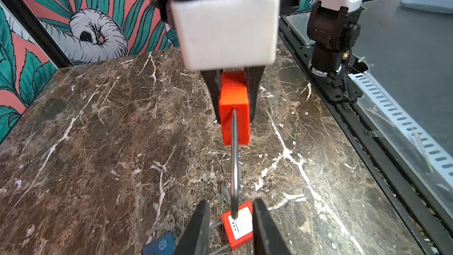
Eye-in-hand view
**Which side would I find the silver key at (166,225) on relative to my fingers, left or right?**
left

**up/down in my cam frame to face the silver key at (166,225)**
down

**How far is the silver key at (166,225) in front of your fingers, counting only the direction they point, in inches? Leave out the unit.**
4

